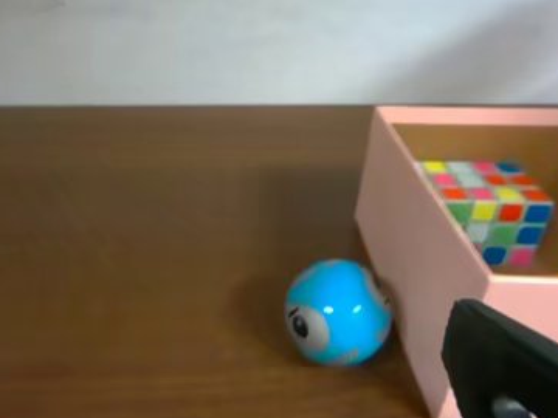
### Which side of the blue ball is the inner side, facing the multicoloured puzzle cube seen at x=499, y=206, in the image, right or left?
right

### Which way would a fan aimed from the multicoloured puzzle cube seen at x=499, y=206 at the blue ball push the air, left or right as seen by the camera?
left

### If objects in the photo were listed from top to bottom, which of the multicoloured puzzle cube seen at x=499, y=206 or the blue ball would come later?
the blue ball

